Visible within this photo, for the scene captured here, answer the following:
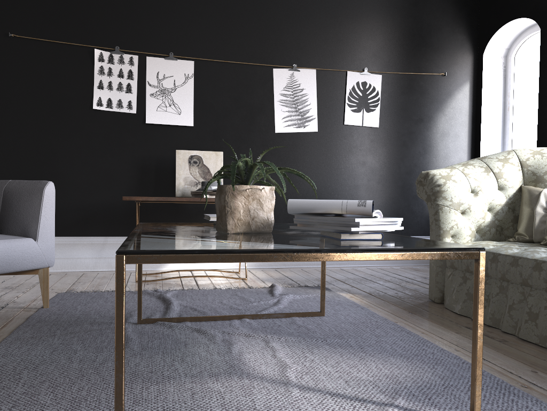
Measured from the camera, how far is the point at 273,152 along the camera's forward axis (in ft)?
16.1

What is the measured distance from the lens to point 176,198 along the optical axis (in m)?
3.90

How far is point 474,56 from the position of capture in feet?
17.8

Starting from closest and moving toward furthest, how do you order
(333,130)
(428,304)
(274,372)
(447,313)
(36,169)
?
1. (274,372)
2. (447,313)
3. (428,304)
4. (36,169)
5. (333,130)

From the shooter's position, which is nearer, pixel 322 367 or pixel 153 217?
pixel 322 367

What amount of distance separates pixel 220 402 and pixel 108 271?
321 cm

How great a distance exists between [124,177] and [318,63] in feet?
7.59

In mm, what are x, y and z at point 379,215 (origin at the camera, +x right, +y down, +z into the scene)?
(405, 2, 1820)

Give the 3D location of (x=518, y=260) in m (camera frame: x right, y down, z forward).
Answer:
(1.34, 0.25, 2.58)

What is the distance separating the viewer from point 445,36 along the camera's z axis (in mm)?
5339

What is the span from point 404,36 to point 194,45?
2.31 meters

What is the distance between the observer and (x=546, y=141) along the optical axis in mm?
4470

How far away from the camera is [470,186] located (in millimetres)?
3373

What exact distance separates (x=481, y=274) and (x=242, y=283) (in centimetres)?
270

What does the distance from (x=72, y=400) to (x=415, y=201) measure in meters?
4.42

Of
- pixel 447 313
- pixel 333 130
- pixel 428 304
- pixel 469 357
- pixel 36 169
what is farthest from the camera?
pixel 333 130

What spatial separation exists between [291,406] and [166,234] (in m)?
0.75

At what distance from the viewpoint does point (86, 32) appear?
4.45 metres

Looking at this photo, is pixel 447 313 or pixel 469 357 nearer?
pixel 469 357

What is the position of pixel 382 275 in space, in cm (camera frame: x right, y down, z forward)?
(105, 58, 456)

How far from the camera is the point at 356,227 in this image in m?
1.62

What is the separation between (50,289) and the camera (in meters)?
3.57

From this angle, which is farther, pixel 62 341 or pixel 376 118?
pixel 376 118
